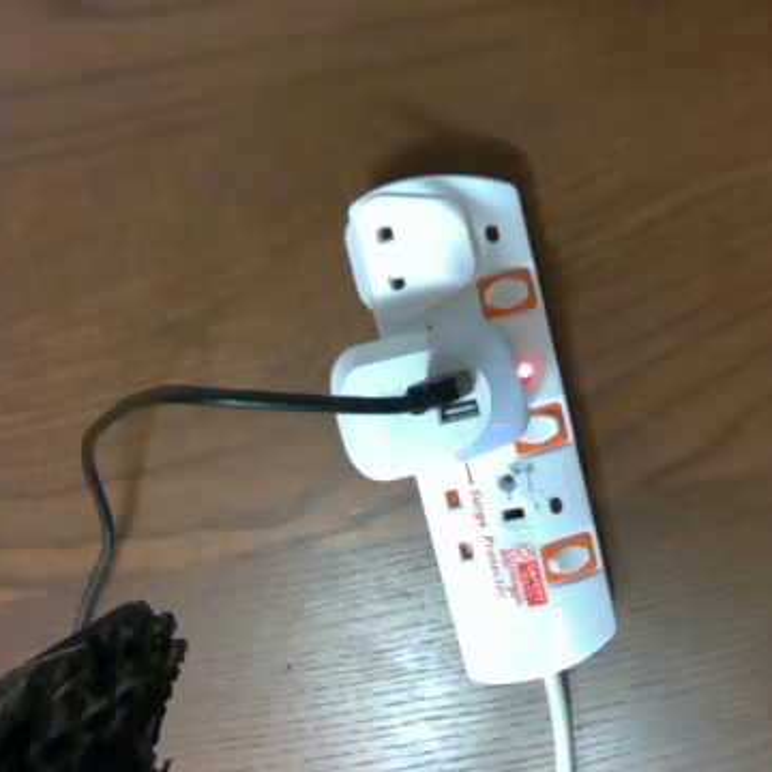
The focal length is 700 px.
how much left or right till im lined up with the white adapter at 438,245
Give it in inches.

Left 0.8 inches

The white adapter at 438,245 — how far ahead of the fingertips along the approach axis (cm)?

Around 18.9 centimeters

